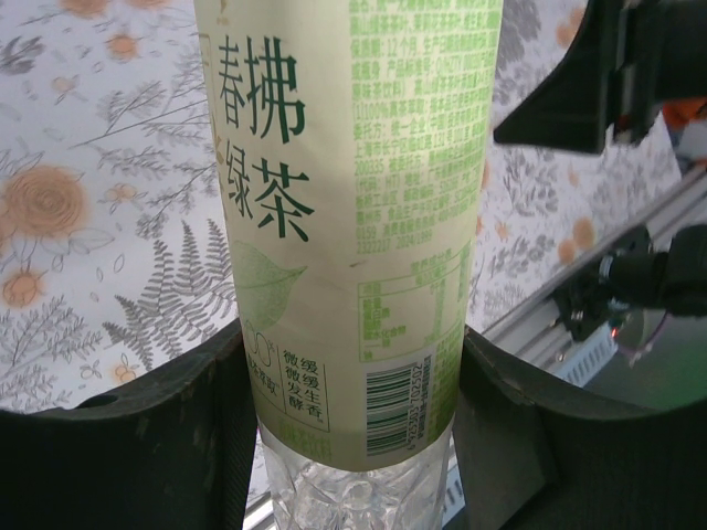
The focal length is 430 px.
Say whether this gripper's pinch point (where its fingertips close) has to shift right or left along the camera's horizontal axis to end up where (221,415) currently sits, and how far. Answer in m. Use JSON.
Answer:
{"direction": "left", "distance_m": 0.030}

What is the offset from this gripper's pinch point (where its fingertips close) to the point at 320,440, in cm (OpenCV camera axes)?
(-0.8, 2.0, -5.4)

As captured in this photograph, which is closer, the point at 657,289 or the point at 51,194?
the point at 51,194

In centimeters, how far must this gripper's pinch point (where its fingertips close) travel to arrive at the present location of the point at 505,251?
34.9

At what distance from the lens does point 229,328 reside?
0.127m

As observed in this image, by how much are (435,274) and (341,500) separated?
0.066 meters

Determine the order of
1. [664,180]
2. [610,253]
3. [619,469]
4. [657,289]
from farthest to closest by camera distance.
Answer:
1. [664,180]
2. [610,253]
3. [657,289]
4. [619,469]

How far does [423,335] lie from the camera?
0.086 metres

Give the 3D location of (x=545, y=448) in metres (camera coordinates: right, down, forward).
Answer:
(0.028, 0.026, 0.061)

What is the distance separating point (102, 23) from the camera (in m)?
0.293

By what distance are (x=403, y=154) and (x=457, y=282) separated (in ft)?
0.106

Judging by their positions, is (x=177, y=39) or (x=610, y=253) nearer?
(x=177, y=39)

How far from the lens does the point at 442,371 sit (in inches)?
3.79

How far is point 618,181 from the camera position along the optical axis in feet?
1.835

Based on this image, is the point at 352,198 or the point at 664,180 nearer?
the point at 352,198

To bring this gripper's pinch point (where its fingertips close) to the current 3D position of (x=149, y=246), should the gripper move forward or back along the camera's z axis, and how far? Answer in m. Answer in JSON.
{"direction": "forward", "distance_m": 0.149}

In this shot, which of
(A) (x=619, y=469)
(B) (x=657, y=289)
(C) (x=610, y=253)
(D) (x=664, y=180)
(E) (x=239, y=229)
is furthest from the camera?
(D) (x=664, y=180)

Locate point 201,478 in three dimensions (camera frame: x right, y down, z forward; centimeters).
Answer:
(-3.0, 4.3, 8.7)

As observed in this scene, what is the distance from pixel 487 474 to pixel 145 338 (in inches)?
10.43

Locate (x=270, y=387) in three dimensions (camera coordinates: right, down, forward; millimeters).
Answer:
(-18, 27, 97)

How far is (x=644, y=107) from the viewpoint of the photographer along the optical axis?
0.248 metres

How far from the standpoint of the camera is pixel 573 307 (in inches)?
19.18

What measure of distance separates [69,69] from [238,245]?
286mm

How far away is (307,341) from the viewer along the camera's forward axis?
83 millimetres

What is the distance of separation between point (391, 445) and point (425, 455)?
0.014 m

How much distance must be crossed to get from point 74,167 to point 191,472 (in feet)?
0.886

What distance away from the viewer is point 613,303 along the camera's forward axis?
510 mm
